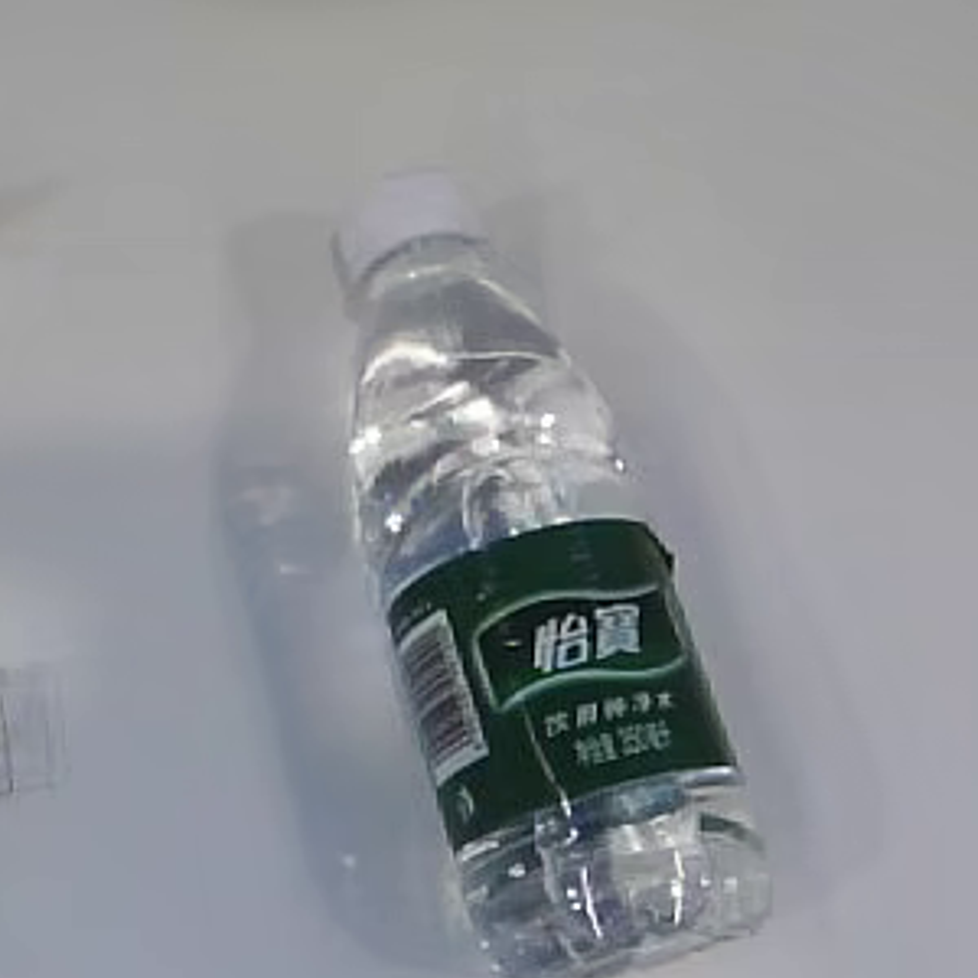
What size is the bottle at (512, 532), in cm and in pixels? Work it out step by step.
True span ≈ 17.6 cm
Opposite edges: (407, 176), (640, 964)
Span in the image = √((640 - 407)² + (964 - 176)²) = 822 px
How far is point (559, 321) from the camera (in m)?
0.39
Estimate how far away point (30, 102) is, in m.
0.41
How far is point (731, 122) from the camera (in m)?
0.40
